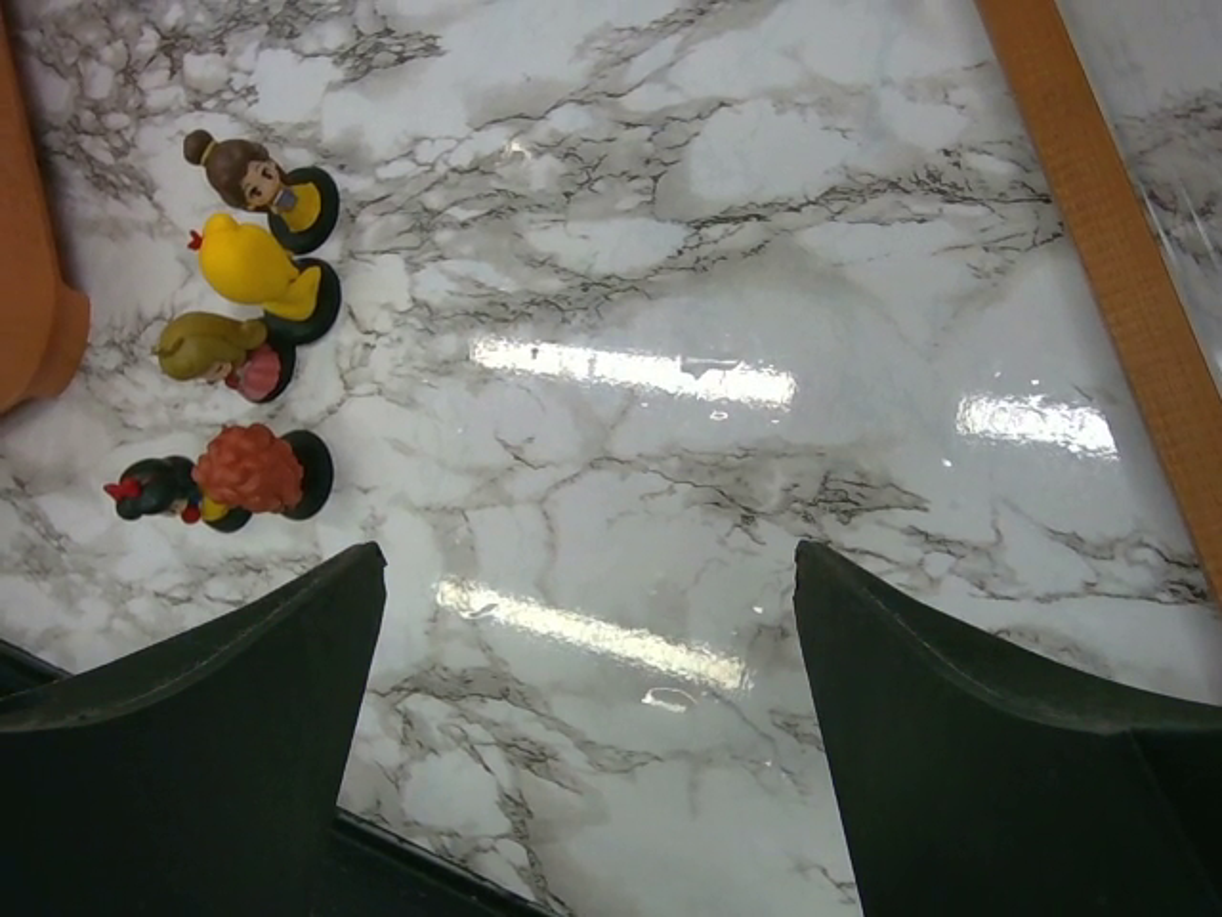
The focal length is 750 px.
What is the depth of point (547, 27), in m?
0.344
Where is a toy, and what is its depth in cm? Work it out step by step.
Location: (214, 348)
Opposite edges: (163, 334), (293, 372)
Size in pixels = √((293 − 163)² + (372 − 334)²) = 135 px
Physical size ≈ 6.2 cm
Distance from the camera = focal length × physical size / size in pixels = 750 × 6.2 / 135 = 34.4 cm
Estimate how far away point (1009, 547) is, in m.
0.265
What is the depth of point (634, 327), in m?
0.321
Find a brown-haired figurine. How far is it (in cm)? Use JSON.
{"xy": [298, 201], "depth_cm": 37.3}
